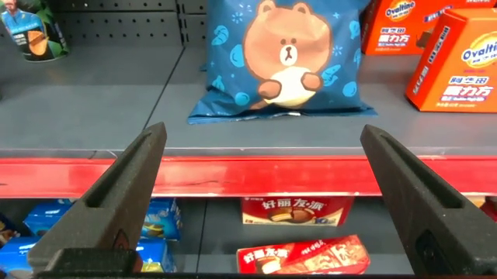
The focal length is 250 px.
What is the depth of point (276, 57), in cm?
25.3
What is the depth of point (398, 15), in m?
0.41
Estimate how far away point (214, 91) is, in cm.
28.7
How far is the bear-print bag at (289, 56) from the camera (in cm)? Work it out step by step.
Physical span: about 16.4 cm
Opposite edges: (206, 61), (360, 53)
Span in pixels = sqrt((360 - 206)^2 + (61 - 53)^2) = 154 px
Distance from the camera = focal length * physical span / span in pixels = 250 * 16.4 / 154 = 26.6 cm
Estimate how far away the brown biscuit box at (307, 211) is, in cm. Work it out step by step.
Physical span: about 27.0 cm
Opposite edges: (242, 211), (349, 211)
Span in pixels = 349 - 242 = 107 px
Distance from the camera = focal length * physical span / span in pixels = 250 * 27.0 / 107 = 63.1 cm
